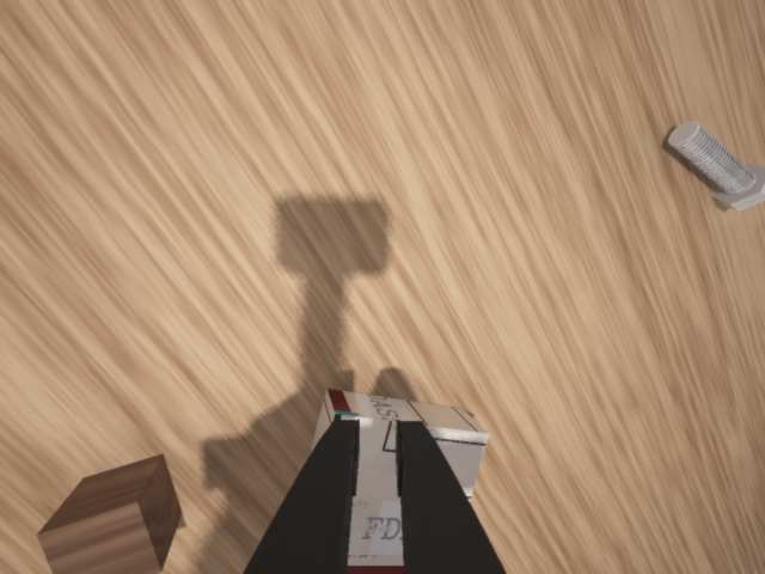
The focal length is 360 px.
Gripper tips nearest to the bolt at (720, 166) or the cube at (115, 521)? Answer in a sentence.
Comparing distances from the fingertips to the bolt at (720, 166) and to the cube at (115, 521), the shorter one belongs to the cube.
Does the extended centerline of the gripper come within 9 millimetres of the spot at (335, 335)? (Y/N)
N
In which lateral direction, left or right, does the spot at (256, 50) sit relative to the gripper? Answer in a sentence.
The side of the gripper that the spot at (256, 50) is on is the left.
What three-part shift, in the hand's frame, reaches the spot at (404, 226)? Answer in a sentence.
Getting the fingertips onto the spot at (404, 226) requires moving 13 millimetres right, 57 millimetres up and 83 millimetres forward.
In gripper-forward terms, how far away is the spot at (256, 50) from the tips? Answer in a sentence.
In the pointing direction, the distance still to close between the jaws and the spot at (256, 50) is 77 millimetres.
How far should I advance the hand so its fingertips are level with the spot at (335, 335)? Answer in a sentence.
Moving straight along its axis, the tool tip reaches the level of the spot at (335, 335) after 63 millimetres.
